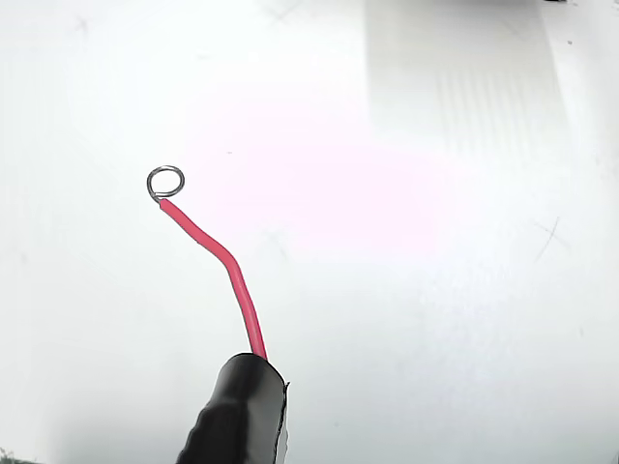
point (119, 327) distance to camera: 0.25 m.
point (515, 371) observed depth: 0.24 m.
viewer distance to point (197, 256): 0.26 m.
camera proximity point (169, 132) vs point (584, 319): Point (584, 319).
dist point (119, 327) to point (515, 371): 0.15 m.
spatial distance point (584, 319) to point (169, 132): 0.19 m.
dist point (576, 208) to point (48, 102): 0.26 m.
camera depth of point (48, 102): 0.30 m.
